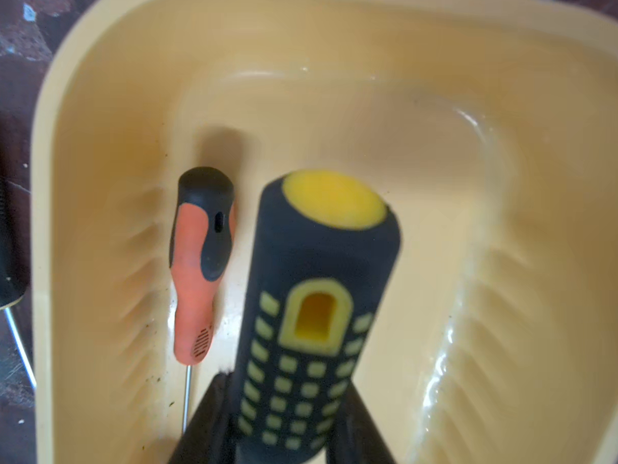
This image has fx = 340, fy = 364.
Q: With respect to the black-and-yellow screwdriver at pixel (309, 306), where is the small orange screwdriver at pixel (197, 263) in depth from the camera: closer or farther?
A: farther
Q: In the picture, would the small orange screwdriver at pixel (197, 263) be moved right or left to get to the black-and-yellow screwdriver at pixel (309, 306)?
A: right
